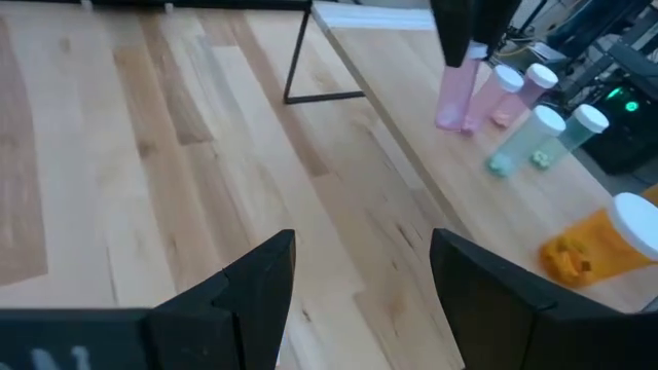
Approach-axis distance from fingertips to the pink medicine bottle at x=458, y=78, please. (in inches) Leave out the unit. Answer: 6.0
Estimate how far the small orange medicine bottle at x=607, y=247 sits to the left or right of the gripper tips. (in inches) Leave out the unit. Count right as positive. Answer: 6.3
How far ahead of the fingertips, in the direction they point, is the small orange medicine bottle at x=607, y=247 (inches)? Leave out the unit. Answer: 3.3
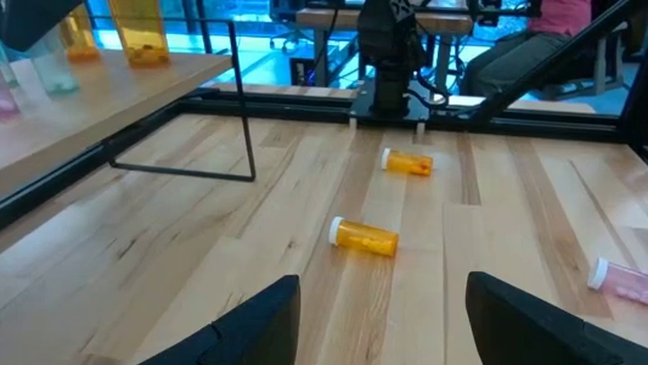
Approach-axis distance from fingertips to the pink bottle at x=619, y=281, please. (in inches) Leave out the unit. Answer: 7.5
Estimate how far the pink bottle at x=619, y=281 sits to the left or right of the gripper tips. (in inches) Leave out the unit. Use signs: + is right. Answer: 8.5
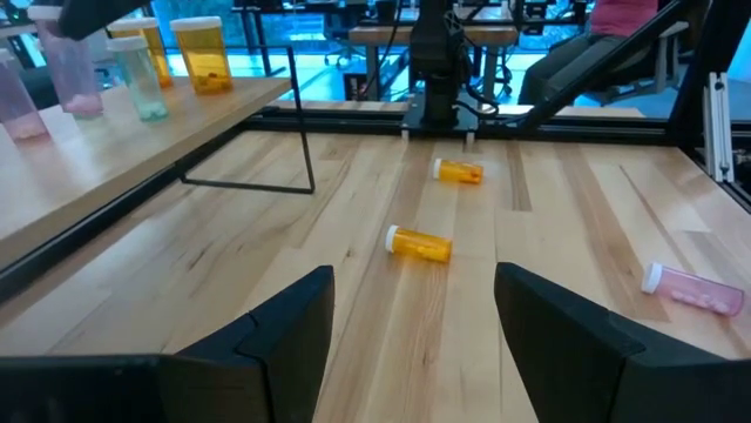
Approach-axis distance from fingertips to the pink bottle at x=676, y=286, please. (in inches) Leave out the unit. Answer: 7.0
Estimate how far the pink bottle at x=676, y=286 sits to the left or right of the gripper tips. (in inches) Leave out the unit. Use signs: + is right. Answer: 9.3
